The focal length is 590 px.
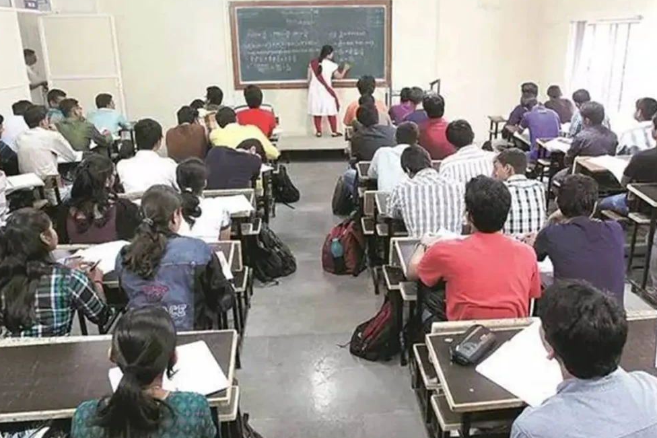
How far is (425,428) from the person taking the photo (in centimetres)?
266

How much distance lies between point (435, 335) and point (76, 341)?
4.10 feet

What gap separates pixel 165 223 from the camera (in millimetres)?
2355

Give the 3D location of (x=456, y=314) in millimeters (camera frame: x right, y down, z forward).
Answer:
(510, 380, 2329)

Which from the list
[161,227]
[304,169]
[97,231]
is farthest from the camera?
[304,169]

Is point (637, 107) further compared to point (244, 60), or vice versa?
point (244, 60)

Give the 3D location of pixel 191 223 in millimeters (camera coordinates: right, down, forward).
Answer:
(-745, 26, 3181)

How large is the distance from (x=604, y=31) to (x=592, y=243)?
517 centimetres

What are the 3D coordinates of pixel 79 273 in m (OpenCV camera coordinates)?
(-0.95, 0.21, 2.22)

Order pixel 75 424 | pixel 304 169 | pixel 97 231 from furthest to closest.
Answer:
pixel 304 169 → pixel 97 231 → pixel 75 424

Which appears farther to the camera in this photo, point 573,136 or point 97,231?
point 573,136

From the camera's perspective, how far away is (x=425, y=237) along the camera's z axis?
2.71 m

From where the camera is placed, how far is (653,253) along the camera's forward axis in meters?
3.87

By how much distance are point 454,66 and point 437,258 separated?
6.70 m

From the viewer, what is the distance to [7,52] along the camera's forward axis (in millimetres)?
6418

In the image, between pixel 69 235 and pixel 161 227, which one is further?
pixel 69 235

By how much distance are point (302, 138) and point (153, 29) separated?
8.31ft

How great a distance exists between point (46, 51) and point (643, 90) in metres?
7.14

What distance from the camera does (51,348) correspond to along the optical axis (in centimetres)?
200

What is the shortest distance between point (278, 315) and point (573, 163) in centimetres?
287

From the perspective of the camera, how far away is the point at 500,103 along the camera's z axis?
8.68 meters

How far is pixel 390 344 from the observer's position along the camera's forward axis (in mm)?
3213

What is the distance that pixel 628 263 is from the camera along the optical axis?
14.0 ft
